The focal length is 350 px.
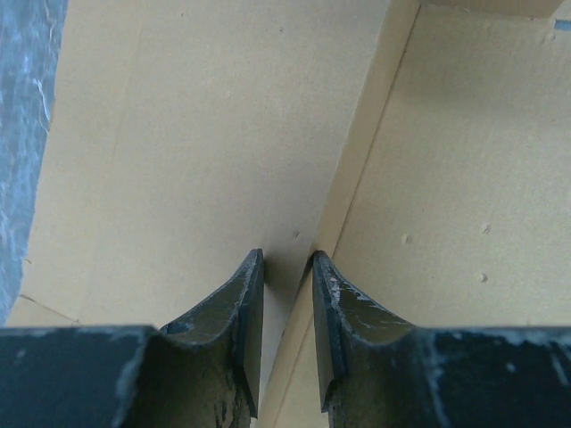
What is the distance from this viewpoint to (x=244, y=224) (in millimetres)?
152

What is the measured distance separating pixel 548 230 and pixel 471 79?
0.250 ft

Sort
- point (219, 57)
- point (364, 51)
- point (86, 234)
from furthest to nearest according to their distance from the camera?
point (86, 234)
point (219, 57)
point (364, 51)

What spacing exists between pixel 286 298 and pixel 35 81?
27.3cm

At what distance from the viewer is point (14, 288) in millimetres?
285

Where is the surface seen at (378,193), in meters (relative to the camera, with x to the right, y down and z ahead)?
(0.044, -0.010, 0.176)

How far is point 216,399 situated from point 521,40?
0.18 metres

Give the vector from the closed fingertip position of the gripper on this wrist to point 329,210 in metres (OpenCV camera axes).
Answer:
(0.019, -0.020, -0.001)

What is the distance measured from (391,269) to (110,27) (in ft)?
0.60

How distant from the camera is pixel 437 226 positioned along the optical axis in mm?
167

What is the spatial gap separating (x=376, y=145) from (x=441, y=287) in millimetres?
77

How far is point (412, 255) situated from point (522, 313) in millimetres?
54

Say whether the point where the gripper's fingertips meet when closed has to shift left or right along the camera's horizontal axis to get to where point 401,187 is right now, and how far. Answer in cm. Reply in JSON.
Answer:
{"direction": "right", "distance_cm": 5.7}

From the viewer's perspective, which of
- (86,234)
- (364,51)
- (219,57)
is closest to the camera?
(364,51)

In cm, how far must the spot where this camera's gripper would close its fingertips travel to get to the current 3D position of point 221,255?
3.0

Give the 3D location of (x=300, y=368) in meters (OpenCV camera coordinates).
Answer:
(0.005, 0.087, 0.194)

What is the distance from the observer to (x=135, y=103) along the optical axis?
167 millimetres

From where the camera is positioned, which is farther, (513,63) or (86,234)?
(86,234)

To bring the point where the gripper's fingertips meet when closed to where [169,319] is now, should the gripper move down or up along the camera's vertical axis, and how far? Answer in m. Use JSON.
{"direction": "down", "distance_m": 0.032}

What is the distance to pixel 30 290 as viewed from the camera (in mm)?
202

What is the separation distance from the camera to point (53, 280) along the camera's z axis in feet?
0.63

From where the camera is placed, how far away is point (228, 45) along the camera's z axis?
0.15 m

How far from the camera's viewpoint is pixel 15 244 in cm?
28.5

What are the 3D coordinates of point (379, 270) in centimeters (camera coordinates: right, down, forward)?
(4.5, 2.9, 17.8)

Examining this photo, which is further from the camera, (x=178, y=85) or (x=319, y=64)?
(x=178, y=85)

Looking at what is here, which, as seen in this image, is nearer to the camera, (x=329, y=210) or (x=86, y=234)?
(x=329, y=210)

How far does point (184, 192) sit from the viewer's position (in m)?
0.16
